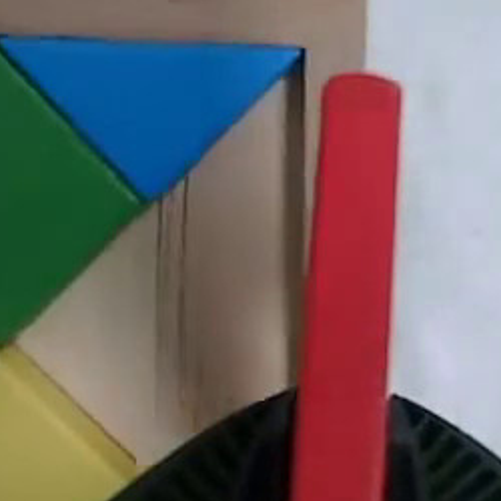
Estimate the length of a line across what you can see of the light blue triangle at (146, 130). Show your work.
Physical span ≈ 2.3 cm
Edge pixels: (144, 197), (149, 43)
Apparent span = √((149 − 144)² + (197 − 43)²) = 154 px
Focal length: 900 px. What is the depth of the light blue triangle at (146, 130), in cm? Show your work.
Distance = focal length × physical span / apparent span = 900 × 2.3 / 154 = 13.4 cm
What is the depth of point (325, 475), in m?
0.104
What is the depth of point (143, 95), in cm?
13.7
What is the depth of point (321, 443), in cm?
10.5
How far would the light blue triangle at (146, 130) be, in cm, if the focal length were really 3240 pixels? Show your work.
Distance = focal length × physical span / apparent span = 3240 × 2.3 / 154 = 48.4 cm
